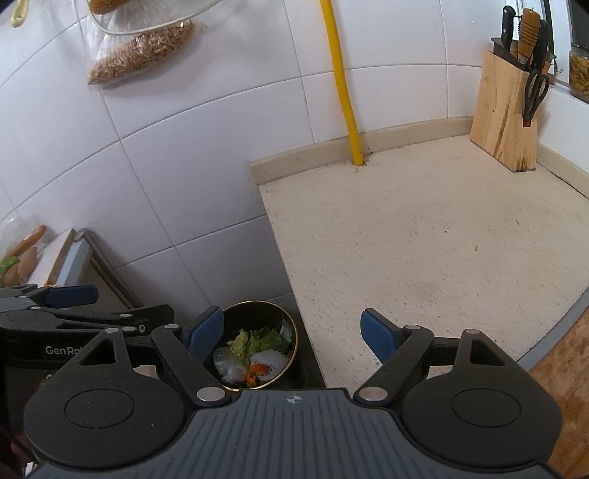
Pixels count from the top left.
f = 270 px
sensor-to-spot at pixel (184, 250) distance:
540 millimeters
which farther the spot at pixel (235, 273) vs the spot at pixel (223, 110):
the spot at pixel (235, 273)
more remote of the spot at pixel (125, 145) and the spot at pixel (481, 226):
the spot at pixel (125, 145)
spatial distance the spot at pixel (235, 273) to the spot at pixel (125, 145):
368 millimeters
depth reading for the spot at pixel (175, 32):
258 millimeters
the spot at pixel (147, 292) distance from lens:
576 millimeters
